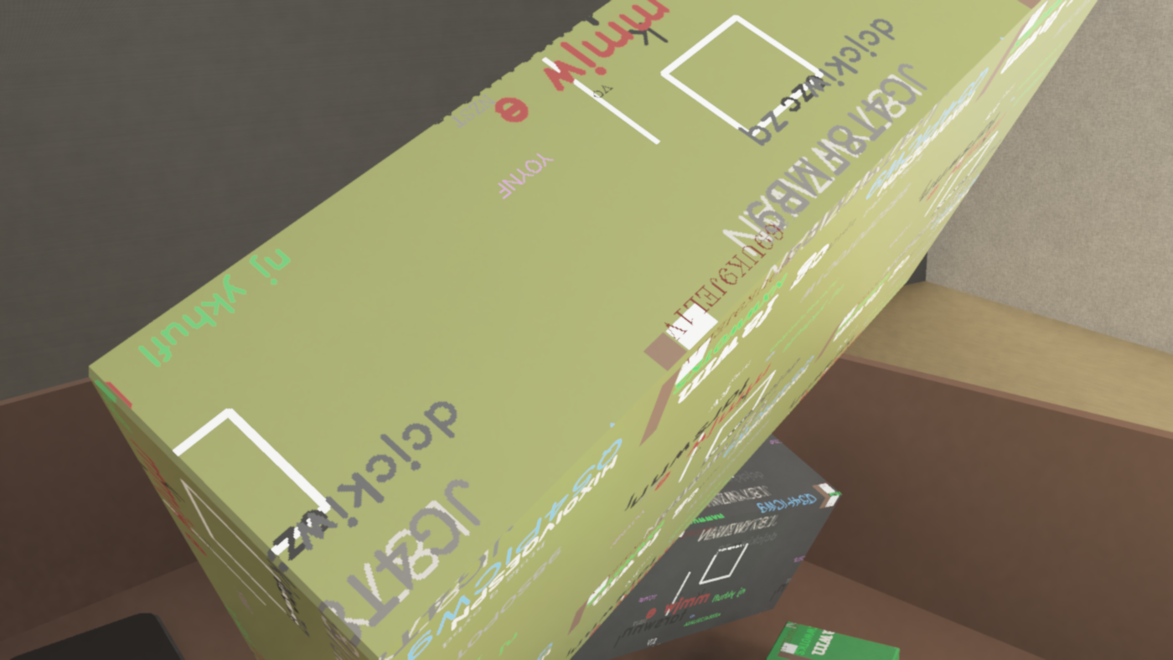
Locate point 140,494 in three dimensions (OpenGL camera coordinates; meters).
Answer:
(-0.233, -0.086, -0.543)

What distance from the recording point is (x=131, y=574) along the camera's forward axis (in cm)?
54.8

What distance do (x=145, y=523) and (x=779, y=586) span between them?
0.330 meters

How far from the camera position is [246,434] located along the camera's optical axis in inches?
5.25

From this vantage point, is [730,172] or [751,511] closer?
[730,172]

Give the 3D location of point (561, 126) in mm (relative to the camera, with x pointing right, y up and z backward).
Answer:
(-4, 33, -167)

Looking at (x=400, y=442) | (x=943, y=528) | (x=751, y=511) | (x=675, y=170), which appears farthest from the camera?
(x=943, y=528)

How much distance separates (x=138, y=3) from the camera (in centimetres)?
232.6

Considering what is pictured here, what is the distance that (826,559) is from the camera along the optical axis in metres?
0.534

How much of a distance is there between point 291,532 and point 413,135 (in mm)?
2649

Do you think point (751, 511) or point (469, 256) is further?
point (751, 511)

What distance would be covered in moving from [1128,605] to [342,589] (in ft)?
1.312

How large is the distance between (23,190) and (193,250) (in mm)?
382

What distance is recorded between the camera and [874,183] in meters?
0.183

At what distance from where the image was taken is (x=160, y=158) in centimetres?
243.0

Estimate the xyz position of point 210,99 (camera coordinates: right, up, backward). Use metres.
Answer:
(-0.886, 0.544, -2.446)

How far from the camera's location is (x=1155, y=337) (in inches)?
114.23

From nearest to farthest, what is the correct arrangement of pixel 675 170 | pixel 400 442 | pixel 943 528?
pixel 400 442
pixel 675 170
pixel 943 528

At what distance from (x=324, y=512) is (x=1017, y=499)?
1.281ft

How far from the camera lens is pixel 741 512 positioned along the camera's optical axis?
0.405m

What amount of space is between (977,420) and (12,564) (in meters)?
0.459

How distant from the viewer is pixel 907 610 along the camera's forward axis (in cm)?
49.8
